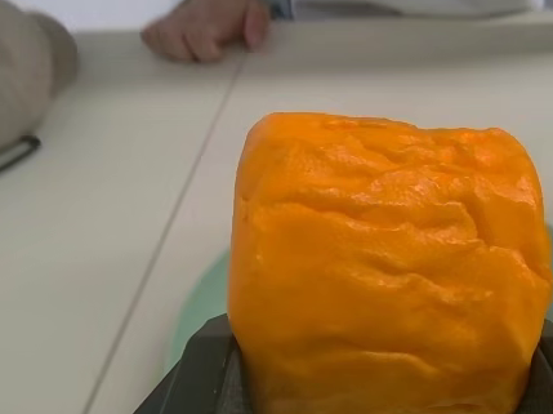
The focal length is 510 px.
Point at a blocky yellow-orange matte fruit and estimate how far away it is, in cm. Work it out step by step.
Position in the image: (392, 280)
Edge pixels: (230, 276), (552, 276)
Size in the image = 552 - 230 = 322 px
Real size ≈ 5.0 cm
Depth = focal length * real size / size in the image = 510 * 5.0 / 322 = 7.9 cm
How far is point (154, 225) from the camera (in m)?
0.304
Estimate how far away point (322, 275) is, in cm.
7.4
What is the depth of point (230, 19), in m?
0.493
